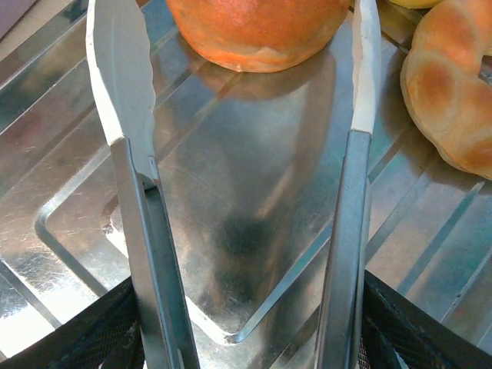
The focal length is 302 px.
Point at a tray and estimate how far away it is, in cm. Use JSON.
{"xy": [231, 193], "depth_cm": 14.8}
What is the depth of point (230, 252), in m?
0.142
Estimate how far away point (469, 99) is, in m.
0.133
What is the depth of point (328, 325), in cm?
7.3
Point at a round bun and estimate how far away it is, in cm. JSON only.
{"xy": [257, 32], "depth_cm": 12.8}
